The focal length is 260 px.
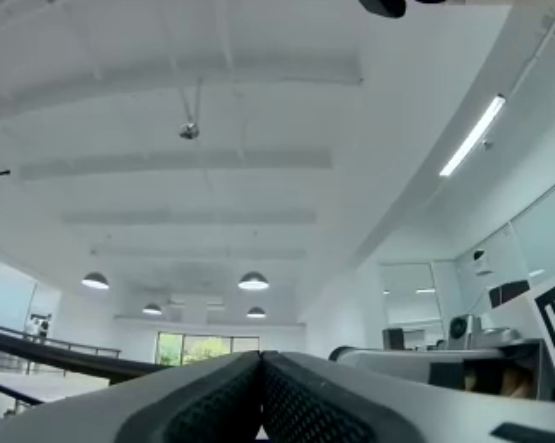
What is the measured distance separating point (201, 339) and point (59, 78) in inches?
286.17

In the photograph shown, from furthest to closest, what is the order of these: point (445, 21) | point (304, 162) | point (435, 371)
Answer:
1. point (304, 162)
2. point (445, 21)
3. point (435, 371)

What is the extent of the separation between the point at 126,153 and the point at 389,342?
4.570m

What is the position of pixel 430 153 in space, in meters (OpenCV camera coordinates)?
(1.143, -0.509, 1.781)

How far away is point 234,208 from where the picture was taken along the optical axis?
525.0 cm

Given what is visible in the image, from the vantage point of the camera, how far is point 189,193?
4.742m

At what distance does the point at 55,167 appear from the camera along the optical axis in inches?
150.87

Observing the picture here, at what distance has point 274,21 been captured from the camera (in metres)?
2.324

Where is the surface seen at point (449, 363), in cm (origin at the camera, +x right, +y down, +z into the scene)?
(10.1, 8.1, 12.5)

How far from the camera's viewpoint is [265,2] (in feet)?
7.042

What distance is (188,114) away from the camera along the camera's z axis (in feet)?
8.132

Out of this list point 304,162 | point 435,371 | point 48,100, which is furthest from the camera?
point 304,162

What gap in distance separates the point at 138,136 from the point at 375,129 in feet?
10.904

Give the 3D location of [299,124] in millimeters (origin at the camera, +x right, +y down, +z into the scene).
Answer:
(326, -1384, 3586)

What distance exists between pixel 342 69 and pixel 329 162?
1661 millimetres

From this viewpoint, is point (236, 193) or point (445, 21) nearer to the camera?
point (445, 21)

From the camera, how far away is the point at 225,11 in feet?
6.979

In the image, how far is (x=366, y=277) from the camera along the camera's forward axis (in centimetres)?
414.4

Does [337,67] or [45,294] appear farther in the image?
[45,294]

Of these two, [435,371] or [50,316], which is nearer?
[435,371]

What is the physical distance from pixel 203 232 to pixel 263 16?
438.3cm

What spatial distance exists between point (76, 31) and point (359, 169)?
3728mm

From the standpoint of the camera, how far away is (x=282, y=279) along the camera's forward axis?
7628 mm
